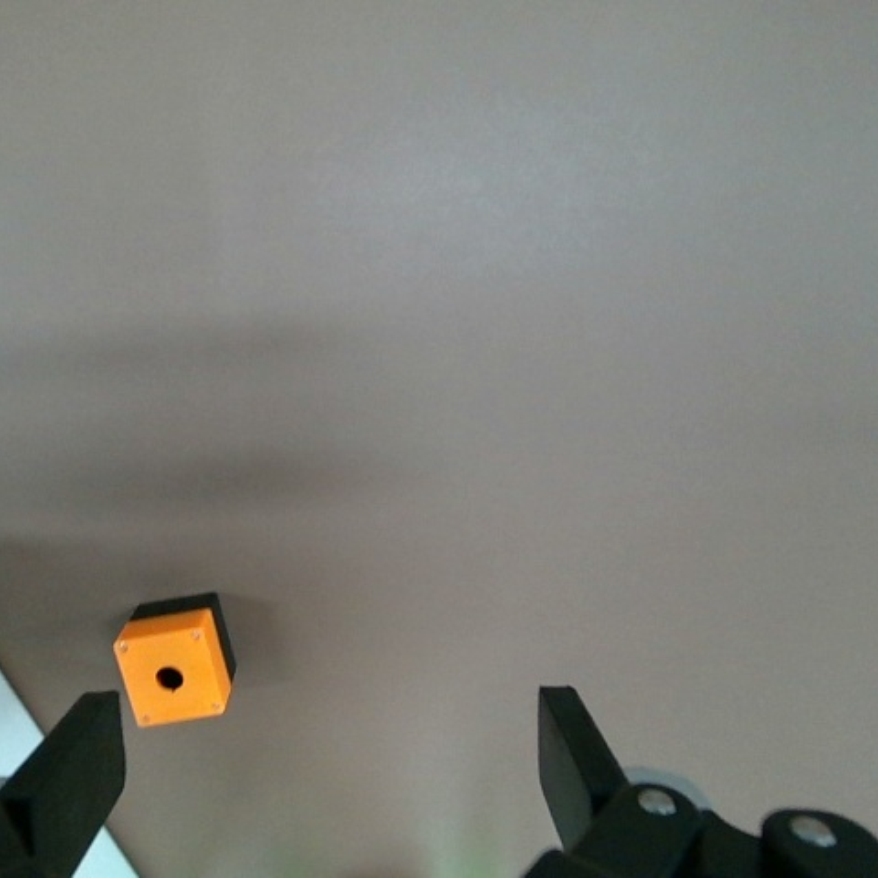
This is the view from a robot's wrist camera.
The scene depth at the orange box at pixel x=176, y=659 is 555 mm.
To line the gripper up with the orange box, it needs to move 144 mm to the left.
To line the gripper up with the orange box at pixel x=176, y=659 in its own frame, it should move 144 mm to the left and 156 mm down.
